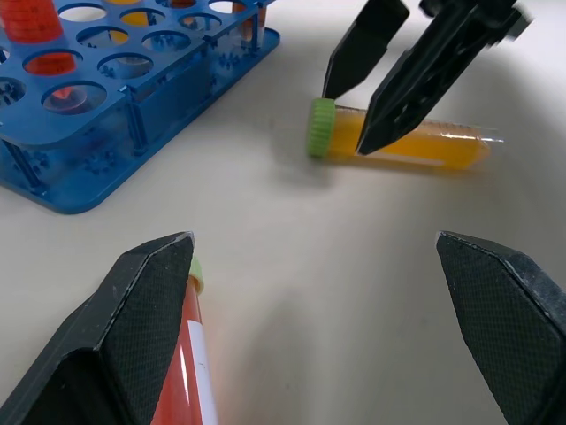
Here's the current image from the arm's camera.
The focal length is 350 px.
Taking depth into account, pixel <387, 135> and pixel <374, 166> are 1.7 inches apart.
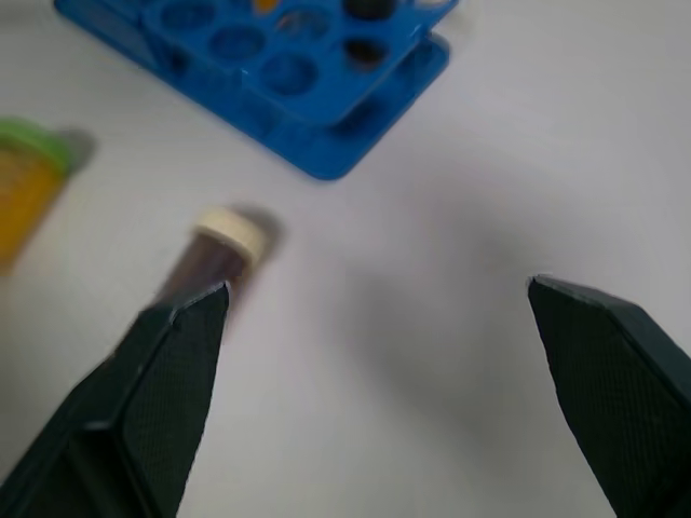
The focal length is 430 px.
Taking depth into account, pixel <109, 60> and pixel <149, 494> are 11.3 inches apart.
